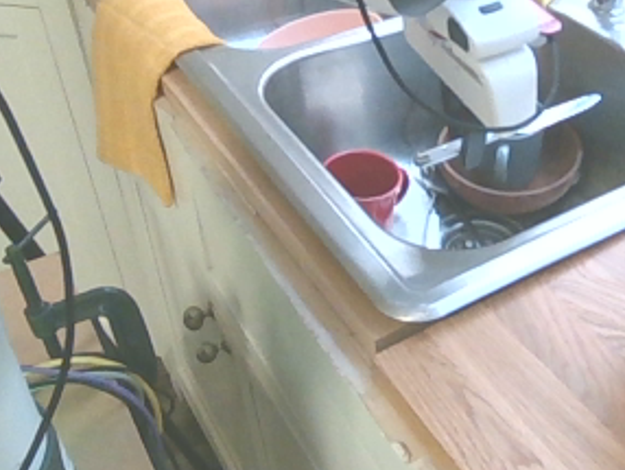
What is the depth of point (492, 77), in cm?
70.5
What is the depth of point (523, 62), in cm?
71.4
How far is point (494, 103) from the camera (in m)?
0.717
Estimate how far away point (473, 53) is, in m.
0.695
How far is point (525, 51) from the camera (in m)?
0.717
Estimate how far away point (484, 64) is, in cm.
70.6
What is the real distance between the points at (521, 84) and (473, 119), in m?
0.107
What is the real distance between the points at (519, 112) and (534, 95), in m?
0.020
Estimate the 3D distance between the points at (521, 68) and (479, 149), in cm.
15.7
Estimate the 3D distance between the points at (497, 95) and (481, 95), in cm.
3.5
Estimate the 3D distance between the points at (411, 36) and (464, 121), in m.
0.106
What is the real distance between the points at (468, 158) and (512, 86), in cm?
15.7
